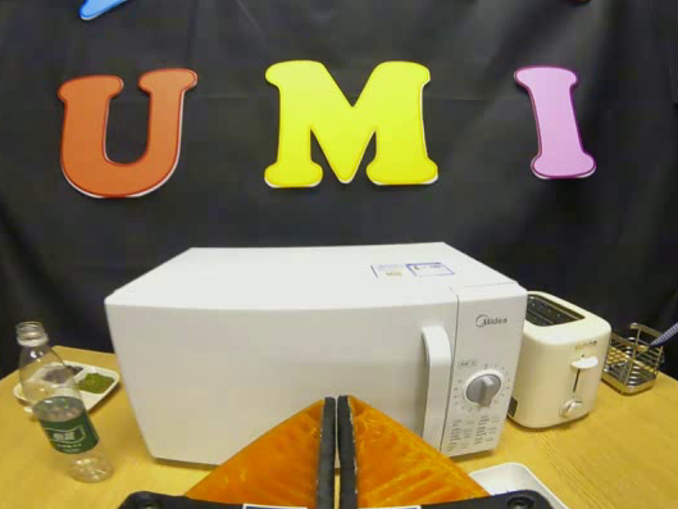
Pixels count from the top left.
Input: Q: distance between the surface at x=427, y=360 and the surface at x=653, y=227?
Output: Estimated: 33.5 in.
Input: Order the surface at x=653, y=227 and the surface at x=212, y=430 by distance to the camera: which is closest?
Output: Looks like the surface at x=212, y=430.
Input: Could you figure out which of the surface at x=395, y=164 and the surface at x=427, y=360 is farther away?
Output: The surface at x=395, y=164 is deeper.
Input: Find out if the surface at x=98, y=431 is farther than 7.8 in from the camera
Answer yes or no.
Output: Yes.
Input: which is deeper the surface at x=62, y=22 or the surface at x=174, y=360
Output: It would be the surface at x=62, y=22.
